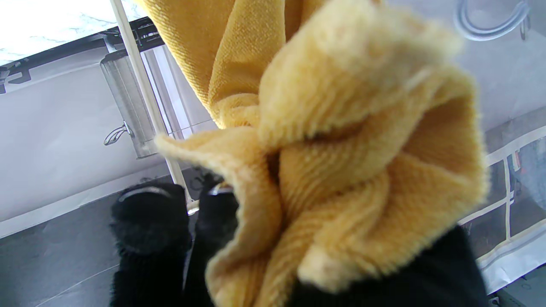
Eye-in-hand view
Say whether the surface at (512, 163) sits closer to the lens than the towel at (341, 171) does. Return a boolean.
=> False
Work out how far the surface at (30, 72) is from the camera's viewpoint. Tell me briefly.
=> 0.479 m from the camera.
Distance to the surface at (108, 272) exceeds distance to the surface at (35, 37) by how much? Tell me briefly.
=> Something like 0.147 m.
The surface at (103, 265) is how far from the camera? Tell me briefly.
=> Somewhere near 0.558 m.
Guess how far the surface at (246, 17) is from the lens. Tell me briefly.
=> Close to 0.093 m.
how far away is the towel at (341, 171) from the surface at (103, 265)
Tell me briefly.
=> Somewhere around 0.700 m.
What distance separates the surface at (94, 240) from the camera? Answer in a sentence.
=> It's 0.544 m away.
